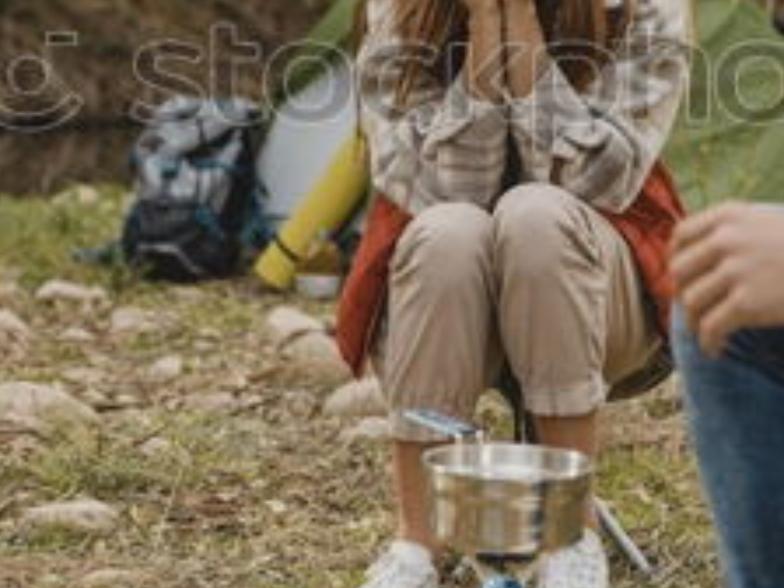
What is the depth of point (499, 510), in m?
2.023
